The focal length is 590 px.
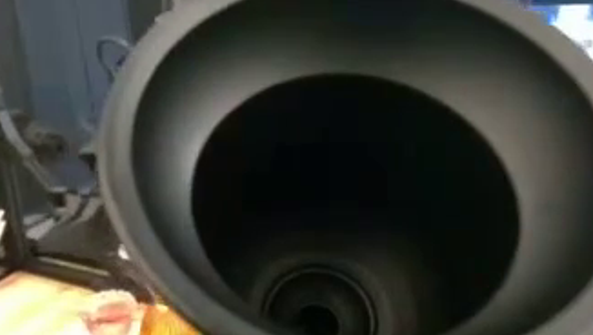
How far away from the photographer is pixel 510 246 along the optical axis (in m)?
0.082

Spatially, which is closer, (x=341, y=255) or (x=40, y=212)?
(x=341, y=255)

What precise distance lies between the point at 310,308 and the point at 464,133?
1.32 inches

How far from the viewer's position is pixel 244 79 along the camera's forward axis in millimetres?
81

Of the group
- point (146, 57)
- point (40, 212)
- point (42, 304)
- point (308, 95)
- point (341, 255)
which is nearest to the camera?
point (146, 57)

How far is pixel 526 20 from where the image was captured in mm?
75

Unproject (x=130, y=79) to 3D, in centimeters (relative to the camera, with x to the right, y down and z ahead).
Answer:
(-1.8, -1.0, 6.4)

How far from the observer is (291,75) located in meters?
0.085

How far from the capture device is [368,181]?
9.9 cm

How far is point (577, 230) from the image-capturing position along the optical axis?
0.230ft

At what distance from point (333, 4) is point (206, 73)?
0.019 meters

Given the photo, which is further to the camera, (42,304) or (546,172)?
(42,304)

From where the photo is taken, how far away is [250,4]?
74 millimetres

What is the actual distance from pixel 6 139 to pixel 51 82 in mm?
2618

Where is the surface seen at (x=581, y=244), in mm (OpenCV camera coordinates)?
(31, 9, 68)

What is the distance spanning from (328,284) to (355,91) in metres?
0.035

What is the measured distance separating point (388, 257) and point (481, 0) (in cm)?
4.7

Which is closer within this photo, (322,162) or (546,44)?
(546,44)

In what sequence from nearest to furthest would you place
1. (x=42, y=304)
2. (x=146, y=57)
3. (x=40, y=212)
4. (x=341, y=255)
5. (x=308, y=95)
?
1. (x=146, y=57)
2. (x=308, y=95)
3. (x=341, y=255)
4. (x=42, y=304)
5. (x=40, y=212)

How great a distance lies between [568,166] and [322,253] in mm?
46

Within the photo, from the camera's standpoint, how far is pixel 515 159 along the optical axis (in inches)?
3.19

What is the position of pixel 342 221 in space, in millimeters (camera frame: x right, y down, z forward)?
(8, 10, 106)

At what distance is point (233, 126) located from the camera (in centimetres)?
8.5
